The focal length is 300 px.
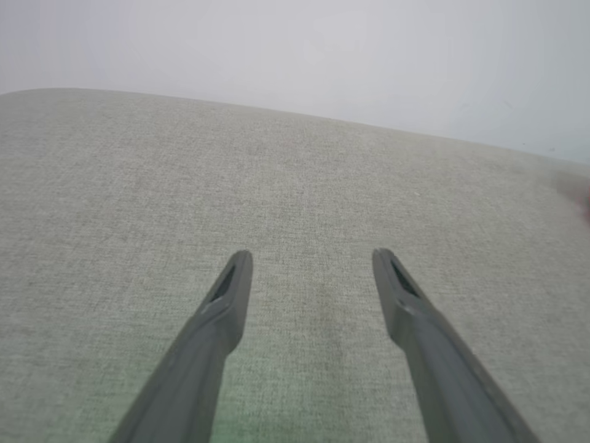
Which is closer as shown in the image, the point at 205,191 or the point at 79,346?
the point at 79,346

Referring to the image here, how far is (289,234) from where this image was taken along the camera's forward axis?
7.62 inches

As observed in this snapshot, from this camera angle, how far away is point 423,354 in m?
0.066

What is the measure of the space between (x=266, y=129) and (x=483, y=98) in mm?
471

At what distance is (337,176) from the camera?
0.248m

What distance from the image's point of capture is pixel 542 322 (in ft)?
0.540

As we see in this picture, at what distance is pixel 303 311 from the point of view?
6.14 inches

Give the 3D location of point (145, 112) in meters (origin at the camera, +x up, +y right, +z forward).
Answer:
(0.110, -0.151, 0.312)

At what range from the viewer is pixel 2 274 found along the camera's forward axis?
6.19 inches

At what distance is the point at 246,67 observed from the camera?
498mm

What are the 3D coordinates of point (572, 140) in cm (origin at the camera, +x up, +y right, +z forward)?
(17.4, 59.9, 59.9)

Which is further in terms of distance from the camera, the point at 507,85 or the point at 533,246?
the point at 507,85

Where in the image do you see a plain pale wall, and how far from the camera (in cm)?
[315,49], 48.2 cm

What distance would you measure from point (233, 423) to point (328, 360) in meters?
0.046

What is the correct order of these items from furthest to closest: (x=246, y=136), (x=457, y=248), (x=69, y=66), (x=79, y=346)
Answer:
(x=69, y=66) → (x=246, y=136) → (x=457, y=248) → (x=79, y=346)

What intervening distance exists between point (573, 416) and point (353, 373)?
109mm

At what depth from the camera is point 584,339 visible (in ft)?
0.525

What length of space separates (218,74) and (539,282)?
515 millimetres
